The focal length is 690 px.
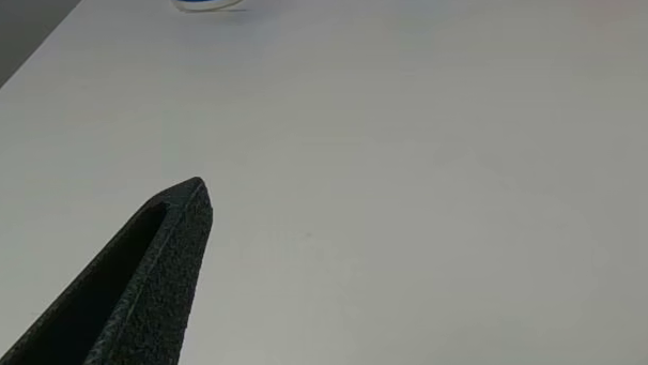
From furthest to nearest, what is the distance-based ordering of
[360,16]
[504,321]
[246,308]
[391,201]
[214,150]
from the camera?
[360,16], [214,150], [391,201], [246,308], [504,321]

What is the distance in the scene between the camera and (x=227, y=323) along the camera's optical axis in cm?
28.8

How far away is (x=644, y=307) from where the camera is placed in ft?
0.845

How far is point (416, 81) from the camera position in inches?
16.50

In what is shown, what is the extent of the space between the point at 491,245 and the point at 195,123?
0.652ft

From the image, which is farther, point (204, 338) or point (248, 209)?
point (248, 209)

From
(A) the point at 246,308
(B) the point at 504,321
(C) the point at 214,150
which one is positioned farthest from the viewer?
(C) the point at 214,150

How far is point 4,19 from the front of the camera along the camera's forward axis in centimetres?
83.3

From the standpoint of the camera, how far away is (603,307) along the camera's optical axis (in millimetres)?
261

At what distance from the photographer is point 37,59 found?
51.8cm

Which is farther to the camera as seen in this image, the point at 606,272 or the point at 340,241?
the point at 340,241

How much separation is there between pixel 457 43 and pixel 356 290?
0.739 feet

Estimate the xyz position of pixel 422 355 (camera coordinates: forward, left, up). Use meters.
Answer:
(0.258, -0.038, -0.066)

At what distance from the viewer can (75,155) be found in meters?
0.408

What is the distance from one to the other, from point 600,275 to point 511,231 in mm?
45

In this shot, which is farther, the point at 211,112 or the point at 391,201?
the point at 211,112

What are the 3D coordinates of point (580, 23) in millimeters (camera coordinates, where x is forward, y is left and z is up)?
(454, -174, 109)

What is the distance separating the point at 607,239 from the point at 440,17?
0.805 ft

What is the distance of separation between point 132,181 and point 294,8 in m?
0.213

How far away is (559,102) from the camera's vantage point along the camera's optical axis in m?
0.380

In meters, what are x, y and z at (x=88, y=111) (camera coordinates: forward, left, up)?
(0.447, 0.140, 0.042)

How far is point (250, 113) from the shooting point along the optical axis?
418 millimetres

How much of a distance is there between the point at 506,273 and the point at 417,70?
0.183m
